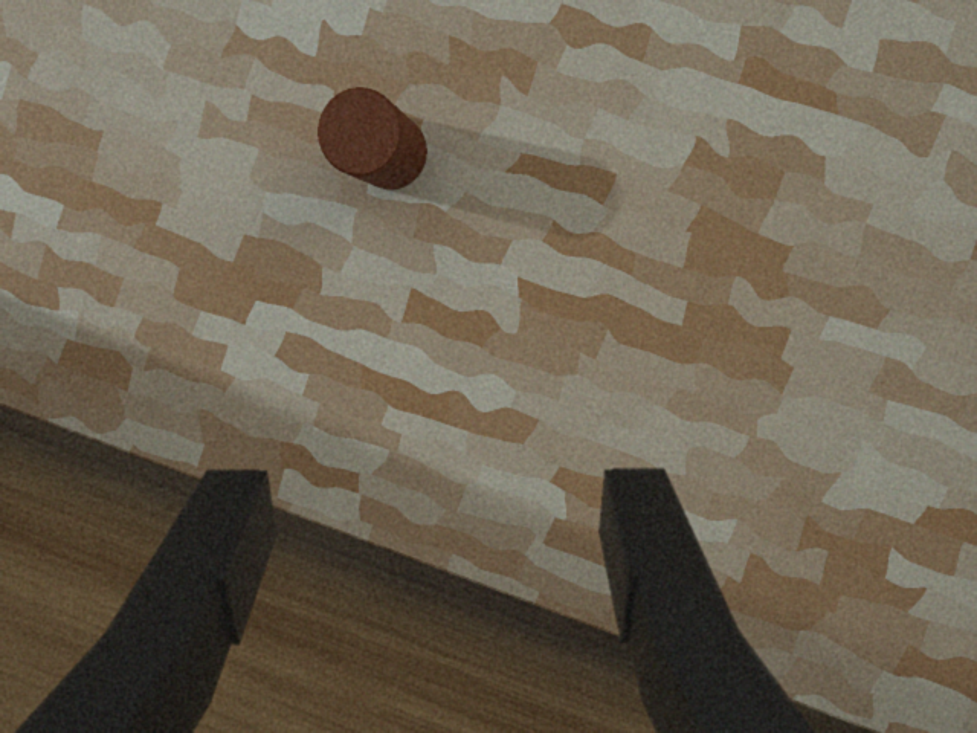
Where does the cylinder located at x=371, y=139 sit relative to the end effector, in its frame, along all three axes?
0.035 m left, 0.005 m up and 0.213 m forward
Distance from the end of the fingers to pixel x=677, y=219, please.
about 0.254 m
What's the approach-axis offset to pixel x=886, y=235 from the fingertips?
about 0.221 m
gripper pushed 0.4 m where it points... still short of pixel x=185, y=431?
no
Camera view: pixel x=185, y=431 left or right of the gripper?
left
